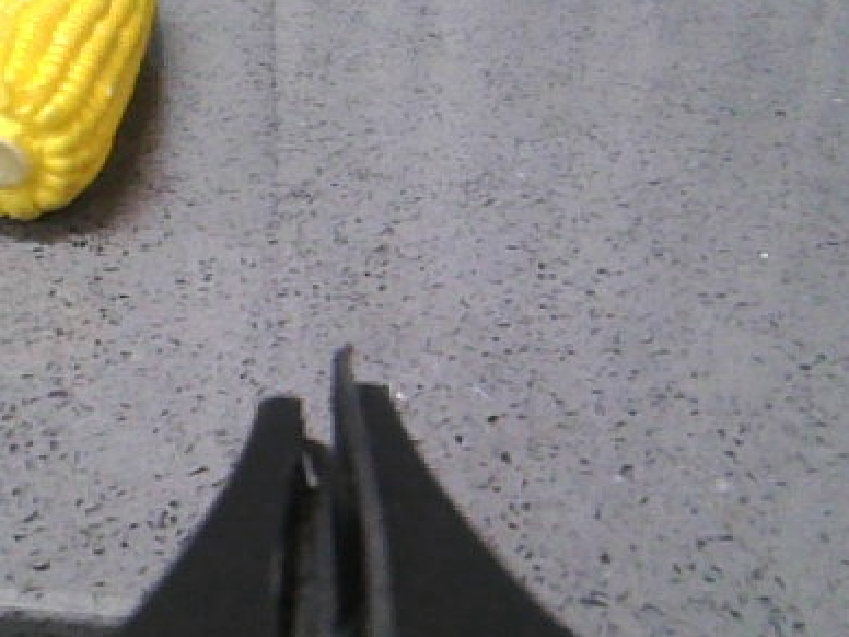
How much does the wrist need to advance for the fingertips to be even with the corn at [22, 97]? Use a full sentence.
In the gripper's forward direction, the gap from the tips to the corn at [22, 97] measures 162 millimetres.
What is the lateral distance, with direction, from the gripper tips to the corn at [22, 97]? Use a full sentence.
The lateral shift required before the jaws line up with the corn at [22, 97] is 75 millimetres to the left.
